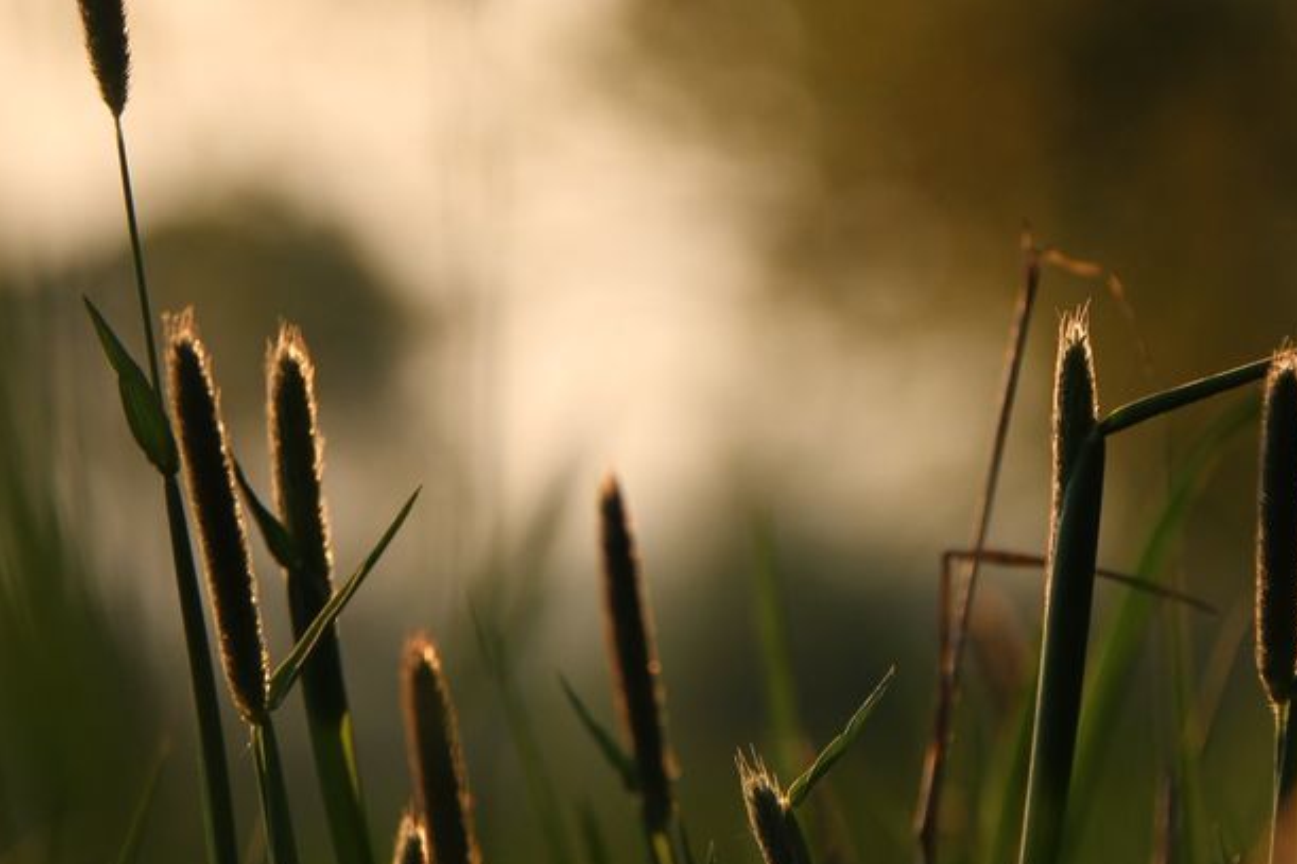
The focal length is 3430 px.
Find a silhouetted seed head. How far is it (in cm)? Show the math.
Location: (215, 516)
Edges: (183, 315), (253, 722)
Size in pixels = √((253 - 183)² + (722 - 315)²) = 413 px
Real size ≈ 5.7 cm
Depth = focal length × real size / size in pixels = 3430 × 5.7 / 413 = 47.3 cm
